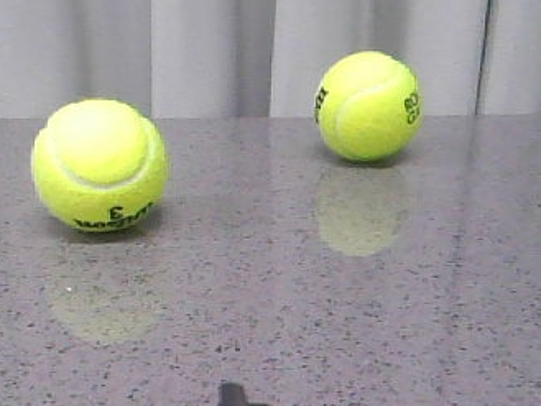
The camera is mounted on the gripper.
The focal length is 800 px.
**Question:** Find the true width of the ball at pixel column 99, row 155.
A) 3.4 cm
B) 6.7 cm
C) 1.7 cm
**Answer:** B) 6.7 cm

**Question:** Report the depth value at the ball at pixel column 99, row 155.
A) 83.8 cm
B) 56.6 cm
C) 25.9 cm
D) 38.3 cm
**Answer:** D) 38.3 cm

